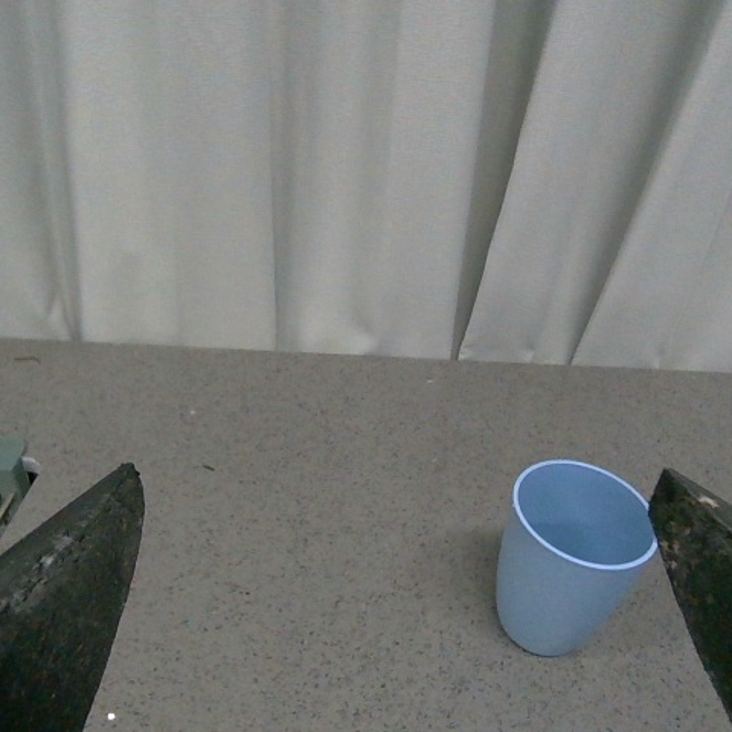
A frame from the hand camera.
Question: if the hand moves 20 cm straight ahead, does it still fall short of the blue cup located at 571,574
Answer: No

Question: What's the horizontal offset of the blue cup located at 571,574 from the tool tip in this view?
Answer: Approximately 0.115 m right.

